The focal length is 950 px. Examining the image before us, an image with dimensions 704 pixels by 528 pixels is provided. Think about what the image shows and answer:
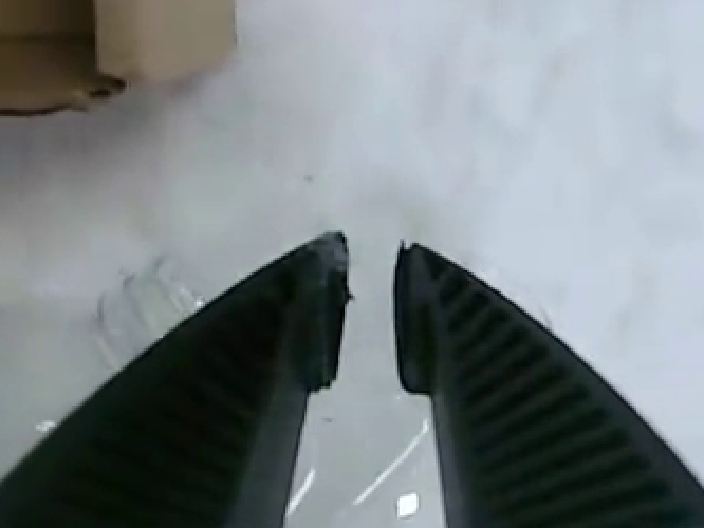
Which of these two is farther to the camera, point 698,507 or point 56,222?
point 56,222

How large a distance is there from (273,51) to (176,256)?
0.040 m

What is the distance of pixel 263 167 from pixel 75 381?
52 mm

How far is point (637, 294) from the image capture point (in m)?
0.164

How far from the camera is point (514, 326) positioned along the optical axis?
11.9cm

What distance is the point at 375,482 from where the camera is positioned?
17.8 centimetres

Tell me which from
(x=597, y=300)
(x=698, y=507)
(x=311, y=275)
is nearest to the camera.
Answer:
(x=698, y=507)

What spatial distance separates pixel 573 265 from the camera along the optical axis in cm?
16.3

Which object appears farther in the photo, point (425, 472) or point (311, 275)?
point (425, 472)

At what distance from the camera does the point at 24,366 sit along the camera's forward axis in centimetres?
17.8

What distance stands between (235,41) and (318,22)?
1.4cm

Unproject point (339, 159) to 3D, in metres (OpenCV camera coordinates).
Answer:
(-0.002, -0.018, 0.162)

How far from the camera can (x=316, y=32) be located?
0.157 m

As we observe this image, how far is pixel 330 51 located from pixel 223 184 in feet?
0.098

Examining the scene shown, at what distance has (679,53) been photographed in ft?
0.497

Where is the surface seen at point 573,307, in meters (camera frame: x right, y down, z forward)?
(0.039, 0.008, 0.166)

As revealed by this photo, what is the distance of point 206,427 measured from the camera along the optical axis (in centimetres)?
10.3

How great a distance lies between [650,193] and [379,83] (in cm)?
5.0

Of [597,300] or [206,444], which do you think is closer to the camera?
[206,444]

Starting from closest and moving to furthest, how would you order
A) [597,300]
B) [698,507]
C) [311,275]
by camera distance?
[698,507] → [311,275] → [597,300]

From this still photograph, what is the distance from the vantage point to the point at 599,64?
0.153 meters

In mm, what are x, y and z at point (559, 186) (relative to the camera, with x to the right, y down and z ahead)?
(35, -13, 160)
